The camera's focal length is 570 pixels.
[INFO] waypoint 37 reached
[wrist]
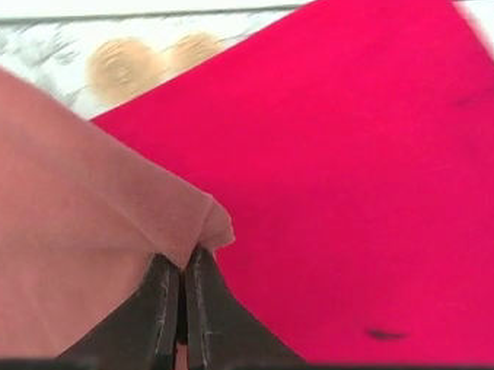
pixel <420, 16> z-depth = 0.313 meters
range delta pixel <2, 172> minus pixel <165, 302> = 0.099 meters
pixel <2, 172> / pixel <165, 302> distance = 0.126 meters
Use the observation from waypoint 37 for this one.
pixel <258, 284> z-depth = 0.283 meters
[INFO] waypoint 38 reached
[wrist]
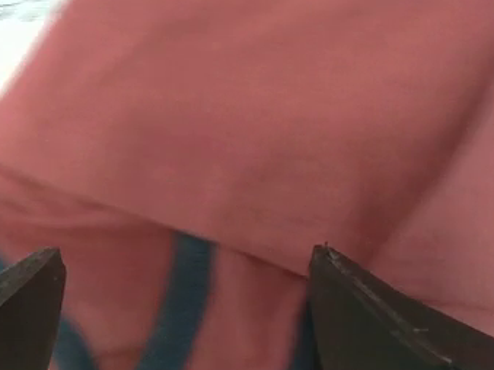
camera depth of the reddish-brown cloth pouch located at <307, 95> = 0.199 meters
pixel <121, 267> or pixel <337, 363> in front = pixel <337, 363>
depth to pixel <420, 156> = 0.197 meters
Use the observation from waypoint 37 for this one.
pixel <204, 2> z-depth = 0.326 meters
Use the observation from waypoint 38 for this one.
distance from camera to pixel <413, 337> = 0.090 meters
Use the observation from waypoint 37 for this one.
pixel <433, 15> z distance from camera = 0.314 meters
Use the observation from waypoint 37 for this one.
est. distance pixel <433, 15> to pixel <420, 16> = 0.007 meters
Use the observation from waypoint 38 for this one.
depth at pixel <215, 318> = 0.206 meters
